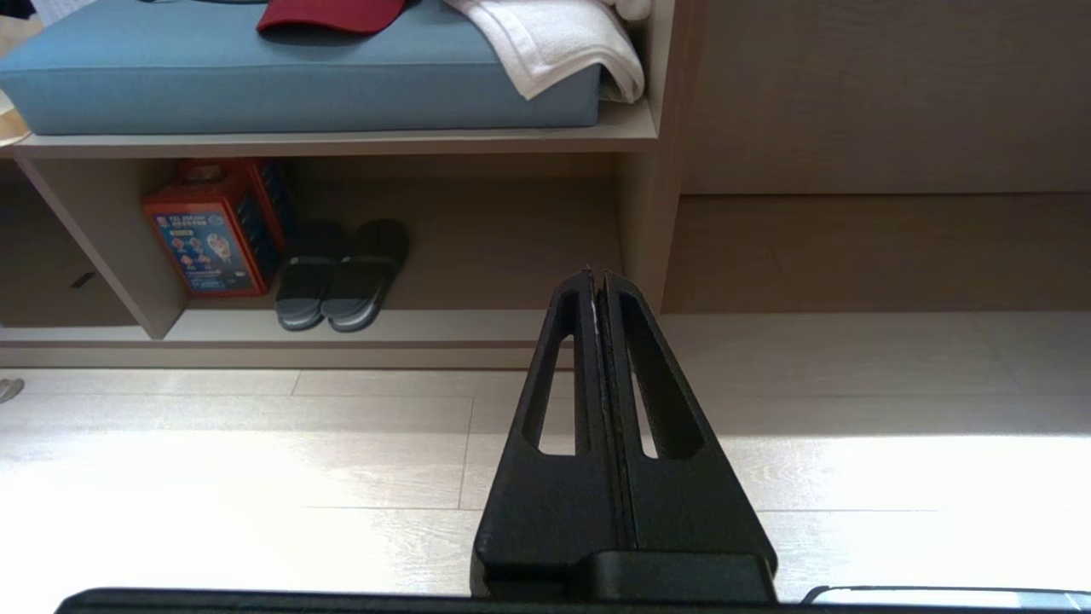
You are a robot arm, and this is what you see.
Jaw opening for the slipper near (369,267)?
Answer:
around 10 cm
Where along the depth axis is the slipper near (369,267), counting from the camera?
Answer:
around 99 cm
